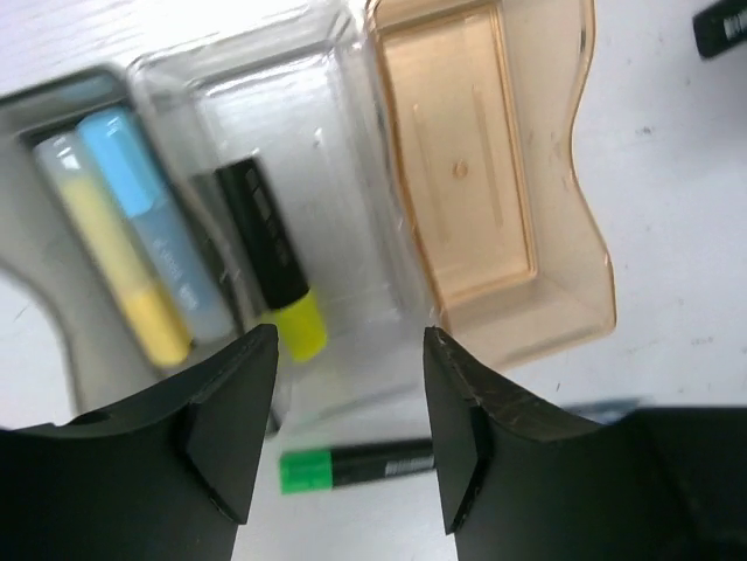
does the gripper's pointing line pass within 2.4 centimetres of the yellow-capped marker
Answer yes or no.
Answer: no
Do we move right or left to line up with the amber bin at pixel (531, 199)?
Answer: right
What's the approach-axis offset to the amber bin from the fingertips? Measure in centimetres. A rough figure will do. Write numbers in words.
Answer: twelve centimetres
